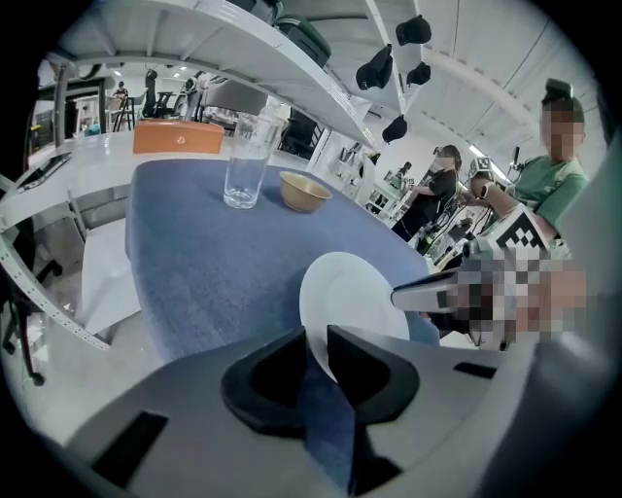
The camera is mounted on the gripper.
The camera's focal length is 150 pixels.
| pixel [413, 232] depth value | 1279 millimeters |
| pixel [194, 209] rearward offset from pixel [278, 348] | 91 millimeters |
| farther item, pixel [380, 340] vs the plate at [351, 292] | the plate at [351, 292] |
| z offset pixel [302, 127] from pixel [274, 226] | 1471 millimeters |
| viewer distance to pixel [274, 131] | 153 millimeters |
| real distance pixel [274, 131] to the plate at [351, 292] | 218 millimeters |
